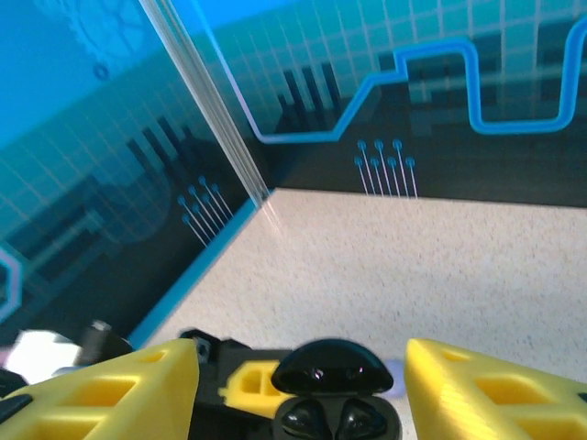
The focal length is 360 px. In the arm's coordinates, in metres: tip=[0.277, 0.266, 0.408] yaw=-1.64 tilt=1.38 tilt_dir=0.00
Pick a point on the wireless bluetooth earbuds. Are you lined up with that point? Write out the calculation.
Wireless bluetooth earbuds: pixel (357, 423)
Where the gripper would land if lowered vertically: below the image
Gap right in the image ≈ 0.002 m
Gap up in the image ≈ 0.005 m
Image right, in the arm's axes = (cos(yaw), sin(yaw)) = (cos(-1.64), sin(-1.64)) = (-0.069, -0.998)
Image up, in the arm's axes = (-sin(yaw), cos(yaw)) = (0.998, -0.069)
Move = gap right × image right + gap up × image up = 0.002 × (-0.069, -0.998) + 0.005 × (0.998, -0.069) = (0.005, -0.002) m
New position = tip + move = (0.277, 0.266) + (0.005, -0.002) = (0.282, 0.264) m
Distance to move = √(0.005² + (-0.002)²) = 0.005 m
Lined up (within 0.02 m)? 0.005 < 0.02, so yes
